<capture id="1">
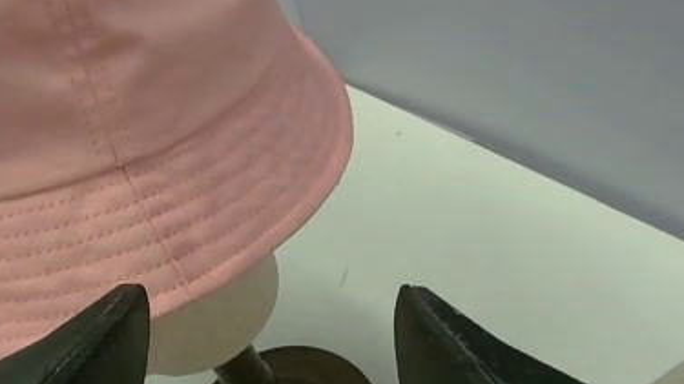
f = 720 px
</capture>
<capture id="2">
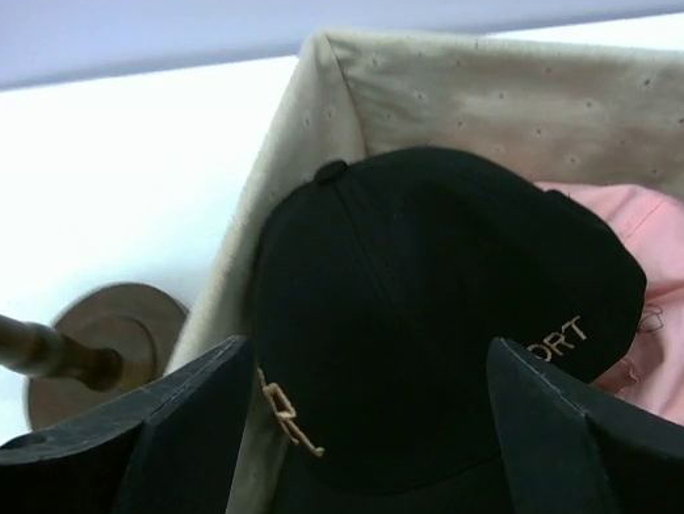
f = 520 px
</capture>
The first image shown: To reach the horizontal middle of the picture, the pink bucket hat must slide right.
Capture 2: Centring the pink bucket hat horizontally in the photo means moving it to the left.
